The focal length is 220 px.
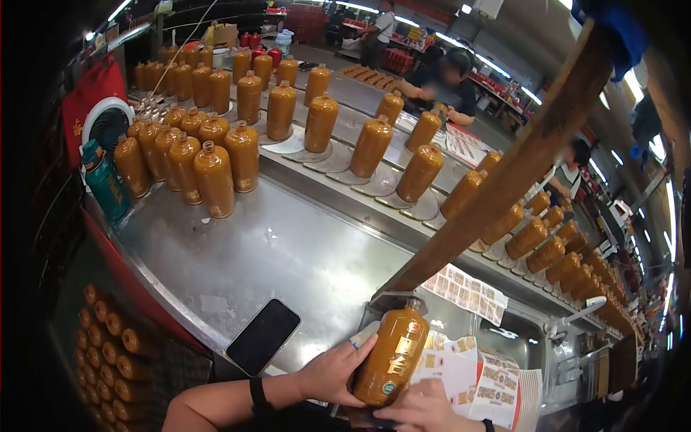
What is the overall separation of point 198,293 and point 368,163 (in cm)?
53.8

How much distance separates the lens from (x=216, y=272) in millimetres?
385

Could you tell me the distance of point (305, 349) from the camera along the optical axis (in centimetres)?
35.1

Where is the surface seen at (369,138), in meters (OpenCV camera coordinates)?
(0.017, -0.211, 0.558)

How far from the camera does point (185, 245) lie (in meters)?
0.38

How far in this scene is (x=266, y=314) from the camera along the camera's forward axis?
353 mm

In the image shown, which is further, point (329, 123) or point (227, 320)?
point (329, 123)

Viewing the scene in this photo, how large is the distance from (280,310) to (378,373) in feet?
0.70

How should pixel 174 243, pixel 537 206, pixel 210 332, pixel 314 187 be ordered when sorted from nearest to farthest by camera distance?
1. pixel 210 332
2. pixel 174 243
3. pixel 314 187
4. pixel 537 206

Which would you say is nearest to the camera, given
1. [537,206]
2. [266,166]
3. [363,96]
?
[266,166]

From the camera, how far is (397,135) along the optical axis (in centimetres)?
84.1

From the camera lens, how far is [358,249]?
0.52m

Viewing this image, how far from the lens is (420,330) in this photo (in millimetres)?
305

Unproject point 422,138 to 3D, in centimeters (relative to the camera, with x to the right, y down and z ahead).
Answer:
(21.3, -28.5, 74.0)

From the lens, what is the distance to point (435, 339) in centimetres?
42.6

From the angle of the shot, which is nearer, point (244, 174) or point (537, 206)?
point (244, 174)

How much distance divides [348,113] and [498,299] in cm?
88.6

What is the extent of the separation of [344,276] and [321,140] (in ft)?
1.30

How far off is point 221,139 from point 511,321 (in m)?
0.99

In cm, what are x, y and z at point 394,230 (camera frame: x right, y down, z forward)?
(8.9, 3.2, 62.6)

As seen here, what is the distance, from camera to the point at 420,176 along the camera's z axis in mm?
575

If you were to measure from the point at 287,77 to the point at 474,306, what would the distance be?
1019 millimetres
